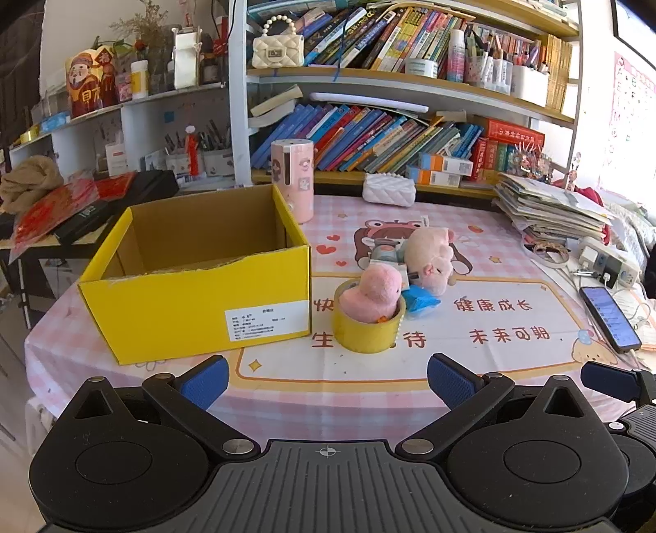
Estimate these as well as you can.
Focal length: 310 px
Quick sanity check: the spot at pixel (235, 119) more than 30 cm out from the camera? Yes.
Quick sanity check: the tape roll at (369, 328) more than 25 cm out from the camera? Yes.
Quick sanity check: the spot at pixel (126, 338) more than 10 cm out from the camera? Yes.
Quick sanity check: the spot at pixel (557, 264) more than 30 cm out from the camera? Yes.
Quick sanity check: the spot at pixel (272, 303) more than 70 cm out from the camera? No.
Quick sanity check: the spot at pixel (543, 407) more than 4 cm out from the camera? Yes.
